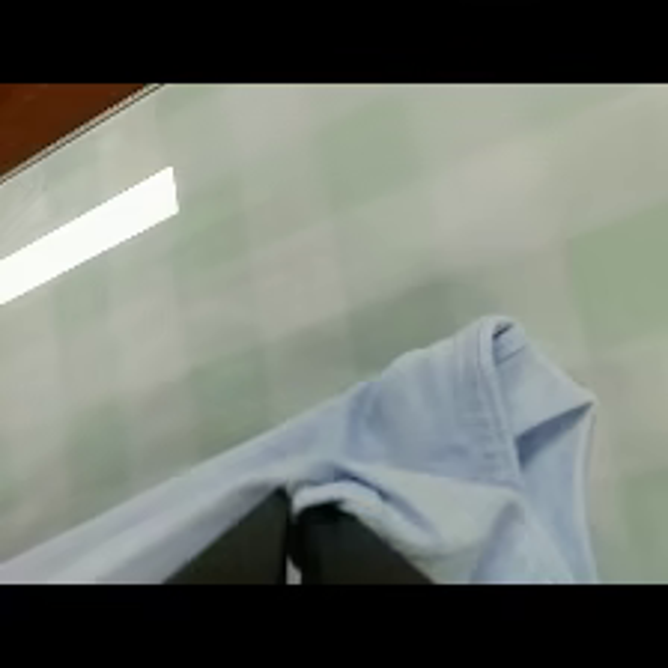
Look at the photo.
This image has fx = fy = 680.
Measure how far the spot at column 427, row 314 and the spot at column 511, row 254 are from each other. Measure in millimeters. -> 34 millimeters
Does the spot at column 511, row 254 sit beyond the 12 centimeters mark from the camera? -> yes
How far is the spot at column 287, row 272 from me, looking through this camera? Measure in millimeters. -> 274 millimeters
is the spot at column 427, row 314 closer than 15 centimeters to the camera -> no
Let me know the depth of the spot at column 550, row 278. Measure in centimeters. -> 22.4 centimeters
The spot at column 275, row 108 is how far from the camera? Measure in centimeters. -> 28.8 centimeters
